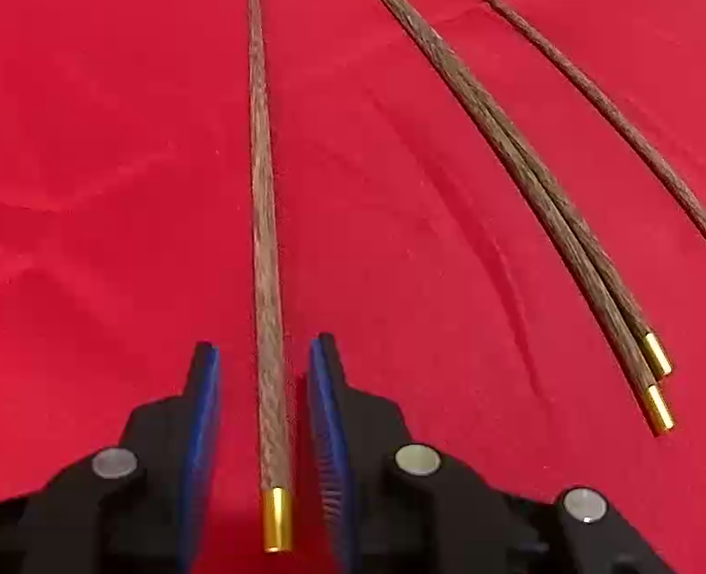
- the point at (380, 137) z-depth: 20.2 cm
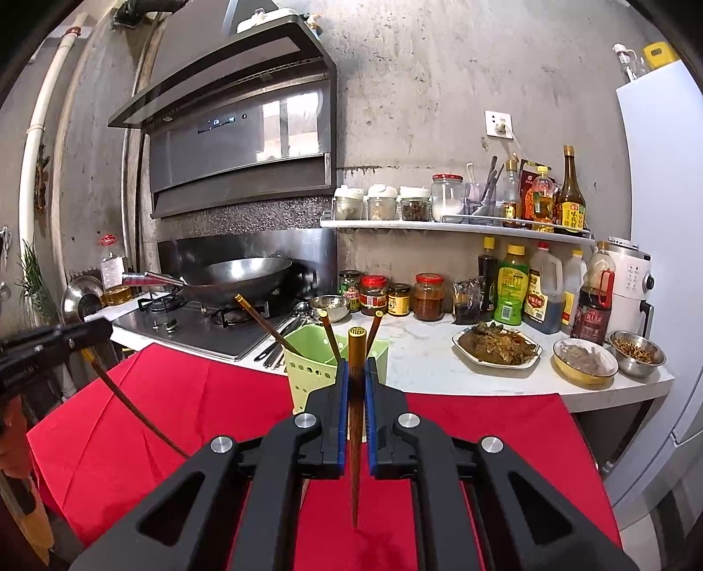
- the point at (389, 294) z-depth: 82.8 cm
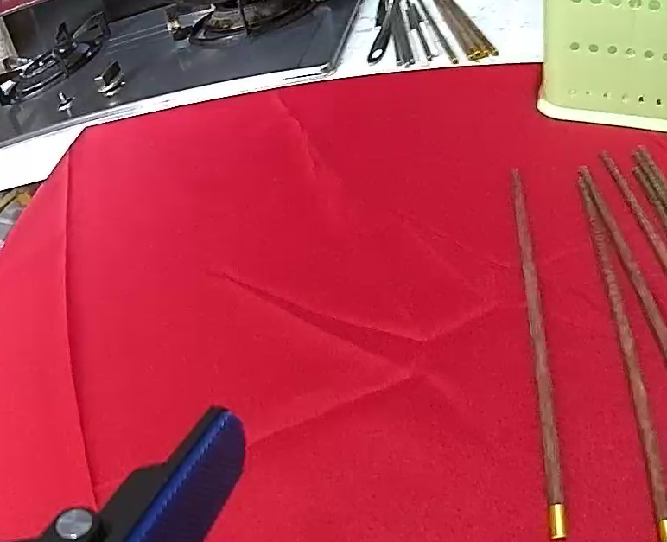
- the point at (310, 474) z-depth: 24.4 cm
